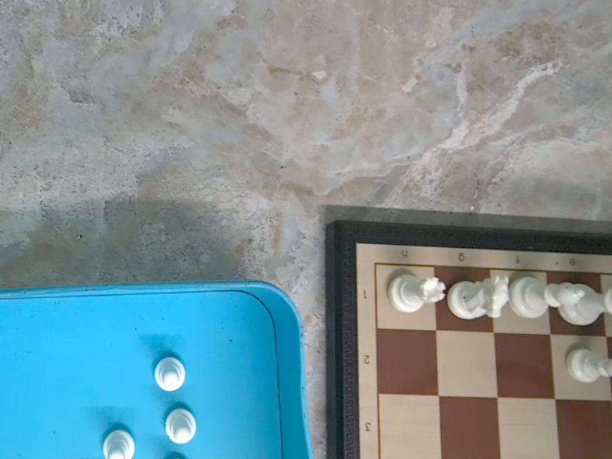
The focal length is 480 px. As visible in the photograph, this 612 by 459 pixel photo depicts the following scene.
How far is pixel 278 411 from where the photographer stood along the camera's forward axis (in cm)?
25.6

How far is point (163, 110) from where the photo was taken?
0.27 meters

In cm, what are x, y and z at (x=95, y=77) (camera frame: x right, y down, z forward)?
(-11.9, -8.1, 25.9)

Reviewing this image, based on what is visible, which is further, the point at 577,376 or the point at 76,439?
the point at 577,376

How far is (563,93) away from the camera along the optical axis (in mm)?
343

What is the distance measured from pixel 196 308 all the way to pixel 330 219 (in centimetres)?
8.9

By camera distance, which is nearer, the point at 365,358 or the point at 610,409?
the point at 365,358

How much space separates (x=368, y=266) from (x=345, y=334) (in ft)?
0.12

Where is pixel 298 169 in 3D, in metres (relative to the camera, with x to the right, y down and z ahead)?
(-0.007, -0.032, 0.286)

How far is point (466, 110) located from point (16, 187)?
0.864ft

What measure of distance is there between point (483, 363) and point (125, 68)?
0.24 m

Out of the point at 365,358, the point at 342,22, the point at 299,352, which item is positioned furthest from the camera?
the point at 342,22

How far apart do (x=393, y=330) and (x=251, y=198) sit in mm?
99

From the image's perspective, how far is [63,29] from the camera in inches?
10.15

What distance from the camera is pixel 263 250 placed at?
10.68 inches

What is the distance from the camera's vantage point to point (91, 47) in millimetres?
261

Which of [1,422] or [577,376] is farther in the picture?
[577,376]

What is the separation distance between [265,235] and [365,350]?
0.251 feet

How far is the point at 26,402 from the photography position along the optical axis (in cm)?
21.7

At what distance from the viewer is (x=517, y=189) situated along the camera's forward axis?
32.3cm

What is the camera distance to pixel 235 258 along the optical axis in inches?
10.46

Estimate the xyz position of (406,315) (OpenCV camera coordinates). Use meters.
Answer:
(0.048, 0.043, 0.272)

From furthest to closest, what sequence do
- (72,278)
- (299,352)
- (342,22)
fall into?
(342,22) → (72,278) → (299,352)
